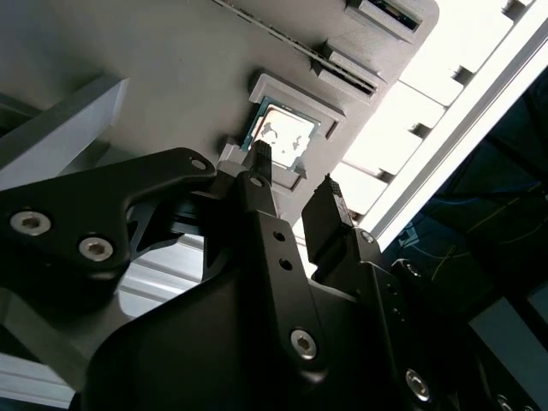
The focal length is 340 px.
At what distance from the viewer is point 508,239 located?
137.4cm

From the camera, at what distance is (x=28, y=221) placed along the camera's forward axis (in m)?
0.066

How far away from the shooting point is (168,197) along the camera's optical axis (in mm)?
100

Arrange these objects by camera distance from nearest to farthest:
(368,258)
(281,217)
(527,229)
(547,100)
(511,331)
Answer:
(368,258) → (281,217) → (547,100) → (527,229) → (511,331)

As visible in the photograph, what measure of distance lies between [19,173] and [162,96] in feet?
0.345

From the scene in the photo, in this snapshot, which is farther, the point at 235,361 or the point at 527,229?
the point at 527,229

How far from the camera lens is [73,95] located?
6.35 inches

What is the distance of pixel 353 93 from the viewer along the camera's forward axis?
7.25 inches

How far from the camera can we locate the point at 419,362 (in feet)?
0.242

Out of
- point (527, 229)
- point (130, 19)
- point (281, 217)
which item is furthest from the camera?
point (527, 229)

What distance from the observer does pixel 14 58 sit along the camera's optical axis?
7.50 inches

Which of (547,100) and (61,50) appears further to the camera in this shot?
(547,100)

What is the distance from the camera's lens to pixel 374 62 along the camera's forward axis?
0.642 ft

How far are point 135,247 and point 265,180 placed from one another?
0.159ft

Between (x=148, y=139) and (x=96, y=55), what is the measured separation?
55mm

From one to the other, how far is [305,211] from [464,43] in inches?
5.72

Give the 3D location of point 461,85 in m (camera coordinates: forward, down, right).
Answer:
(0.213, -0.075, 0.119)

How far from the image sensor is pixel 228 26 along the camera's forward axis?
18.4 centimetres

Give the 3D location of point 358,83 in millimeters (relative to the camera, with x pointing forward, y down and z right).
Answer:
(180, -64, 45)

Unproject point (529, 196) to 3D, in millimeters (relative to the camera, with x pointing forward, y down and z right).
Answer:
(1205, -25, 922)

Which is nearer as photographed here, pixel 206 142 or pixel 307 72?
pixel 307 72

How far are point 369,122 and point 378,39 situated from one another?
0.053m

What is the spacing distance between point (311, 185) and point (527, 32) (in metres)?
0.156
